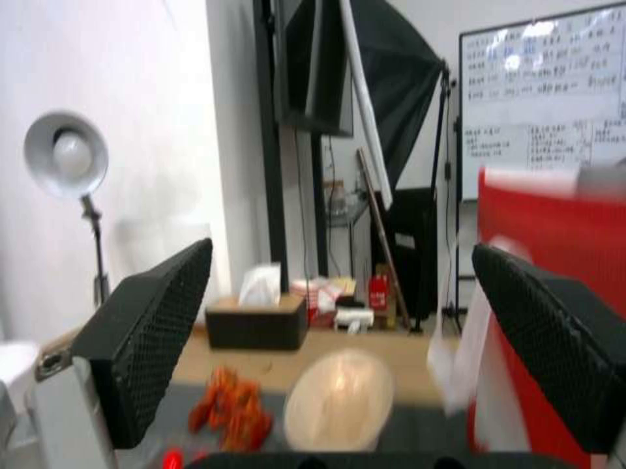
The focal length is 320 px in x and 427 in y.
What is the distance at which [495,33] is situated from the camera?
2.178m

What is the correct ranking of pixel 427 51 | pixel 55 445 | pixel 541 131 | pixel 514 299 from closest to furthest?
pixel 55 445 < pixel 514 299 < pixel 427 51 < pixel 541 131

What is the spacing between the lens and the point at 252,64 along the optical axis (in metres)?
0.969

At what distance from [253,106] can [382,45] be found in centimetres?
53.8

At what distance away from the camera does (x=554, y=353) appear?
8.2cm

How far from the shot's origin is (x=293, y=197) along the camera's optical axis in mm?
1152

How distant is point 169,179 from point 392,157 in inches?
31.89

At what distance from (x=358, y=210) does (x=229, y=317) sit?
1508 mm

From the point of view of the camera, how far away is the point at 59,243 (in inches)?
39.63

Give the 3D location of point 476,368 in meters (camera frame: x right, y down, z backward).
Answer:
(0.131, 0.081, -0.249)

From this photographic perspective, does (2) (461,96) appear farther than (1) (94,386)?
Yes

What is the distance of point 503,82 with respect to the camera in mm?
2198

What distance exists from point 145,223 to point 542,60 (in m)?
2.528

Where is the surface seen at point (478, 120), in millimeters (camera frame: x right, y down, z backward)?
(1197, -615, -2270)

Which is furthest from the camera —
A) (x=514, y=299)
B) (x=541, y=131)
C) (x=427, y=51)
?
(x=541, y=131)

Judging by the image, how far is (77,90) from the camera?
0.903 meters

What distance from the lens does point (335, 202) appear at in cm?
192.6

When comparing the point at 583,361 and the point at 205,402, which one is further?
the point at 205,402

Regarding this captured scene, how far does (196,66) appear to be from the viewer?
0.791 m

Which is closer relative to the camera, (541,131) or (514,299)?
(514,299)

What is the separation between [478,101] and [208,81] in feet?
6.905

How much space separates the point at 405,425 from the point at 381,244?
2276mm

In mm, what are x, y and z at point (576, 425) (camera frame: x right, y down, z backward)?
(65, 35, -76)
